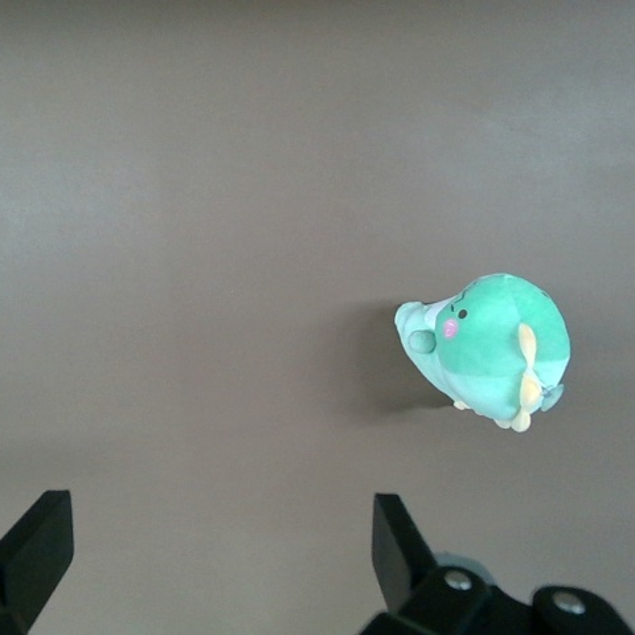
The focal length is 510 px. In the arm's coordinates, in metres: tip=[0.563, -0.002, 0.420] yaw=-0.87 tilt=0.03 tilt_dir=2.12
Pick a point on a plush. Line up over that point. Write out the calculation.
Plush: at (491, 344)
Going straight down, the gripper lands at: (258, 330)
Error right in the image ≈ 0.189 m
Error up in the image ≈ 0.010 m (measured in the arm's xy plane; from this camera angle, the point appears below the landing spot)
Image right, in the arm's axes = (cos(yaw), sin(yaw)) = (cos(-0.87), sin(-0.87)) = (0.645, -0.764)
Image up, in the arm's axes = (-sin(yaw), cos(yaw)) = (0.764, 0.645)
Move = error right * image right + error up * image up = 0.189 * (0.645, -0.764) + 0.010 * (0.764, 0.645) = (0.130, -0.138) m
Target = tip + move = (0.563, -0.002) + (0.130, -0.138) = (0.693, -0.140) m
Distance to move = sqrt(0.130^2 + (-0.138)^2) = 0.190 m
Lined up already (within 0.02 m)? 0.190 >= 0.02, so no
